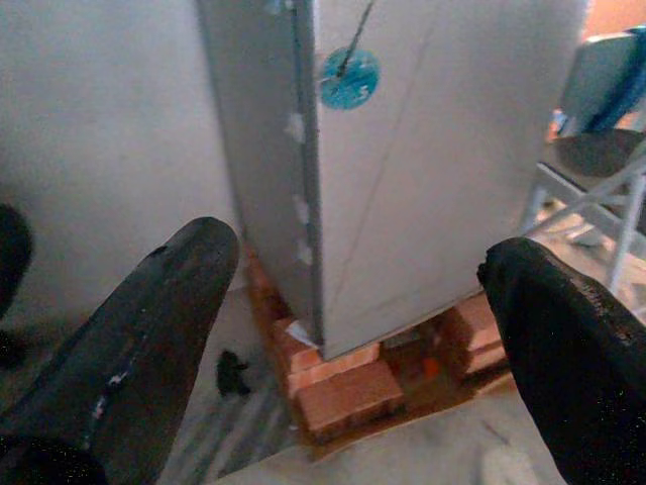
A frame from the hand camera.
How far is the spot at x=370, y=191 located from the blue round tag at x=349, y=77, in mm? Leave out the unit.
162
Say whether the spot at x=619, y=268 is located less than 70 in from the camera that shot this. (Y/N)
Y
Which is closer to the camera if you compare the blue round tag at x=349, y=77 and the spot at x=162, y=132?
blue round tag at x=349, y=77
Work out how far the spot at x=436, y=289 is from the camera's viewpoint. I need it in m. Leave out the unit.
0.788
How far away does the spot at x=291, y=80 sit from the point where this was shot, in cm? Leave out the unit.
46.9
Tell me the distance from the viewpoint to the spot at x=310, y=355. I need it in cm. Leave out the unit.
82.2
